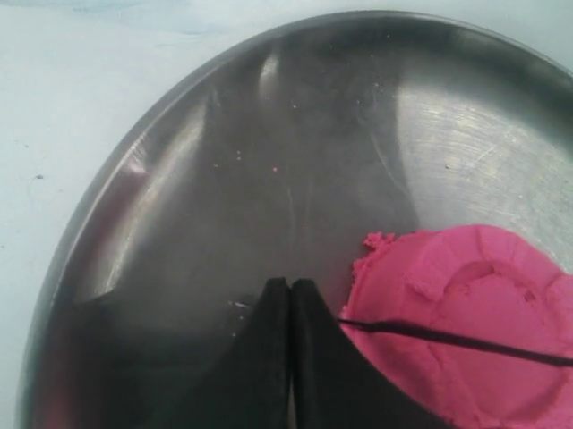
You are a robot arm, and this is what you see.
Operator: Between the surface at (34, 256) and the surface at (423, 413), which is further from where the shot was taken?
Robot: The surface at (34, 256).
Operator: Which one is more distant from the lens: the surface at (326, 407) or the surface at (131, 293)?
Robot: The surface at (131, 293).
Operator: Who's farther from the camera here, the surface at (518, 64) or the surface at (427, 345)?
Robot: The surface at (518, 64).
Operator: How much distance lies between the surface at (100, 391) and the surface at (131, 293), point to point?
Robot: Around 25 millimeters.
